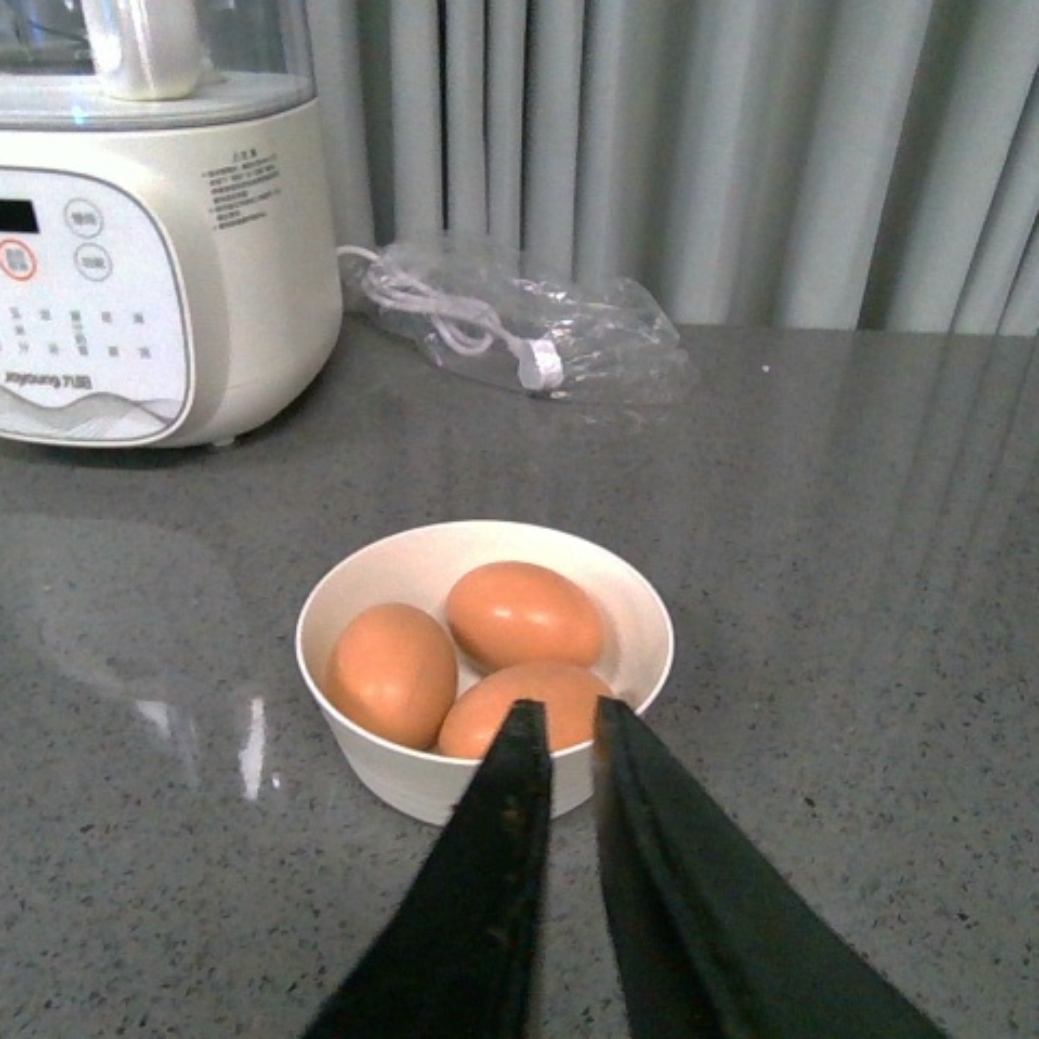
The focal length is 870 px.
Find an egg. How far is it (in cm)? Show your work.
Location: (509, 611)
Edge pixels: (446, 618), (598, 611)
Size in pixels = √((598 − 446)² + (618 − 611)²) = 152 px
Physical size ≈ 5.3 cm
Distance from the camera = focal length × physical size ÷ size in pixels = 870 × 5.3 ÷ 152 = 30.3 cm
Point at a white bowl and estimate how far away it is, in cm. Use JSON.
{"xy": [414, 568], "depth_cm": 31.5}
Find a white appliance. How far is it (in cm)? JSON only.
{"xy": [104, 232], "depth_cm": 37.4}
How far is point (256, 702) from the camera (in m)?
0.311
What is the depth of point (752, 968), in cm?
6.1
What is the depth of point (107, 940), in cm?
23.2
